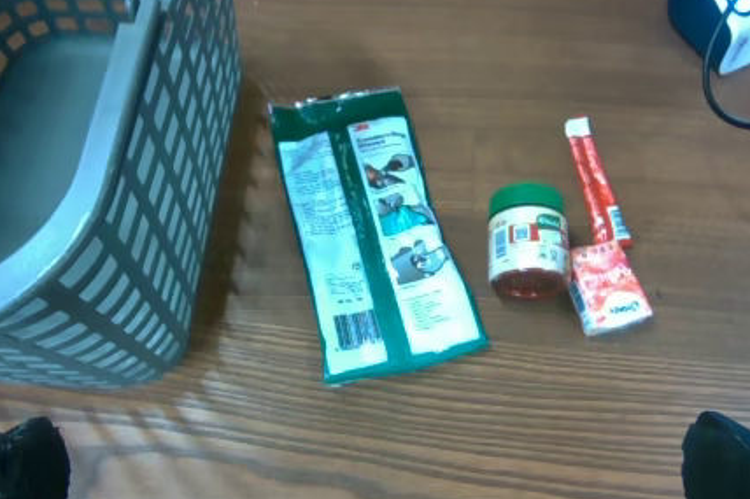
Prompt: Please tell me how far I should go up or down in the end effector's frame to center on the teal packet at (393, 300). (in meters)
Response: down 0.182

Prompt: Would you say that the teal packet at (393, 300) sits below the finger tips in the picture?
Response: no

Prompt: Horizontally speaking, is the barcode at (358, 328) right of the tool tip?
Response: no

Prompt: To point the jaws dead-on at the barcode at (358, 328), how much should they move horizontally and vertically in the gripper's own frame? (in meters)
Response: left 0.025, down 0.196

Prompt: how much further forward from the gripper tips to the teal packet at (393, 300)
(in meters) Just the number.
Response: 0.346

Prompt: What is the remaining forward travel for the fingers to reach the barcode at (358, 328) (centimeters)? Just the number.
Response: 32.5

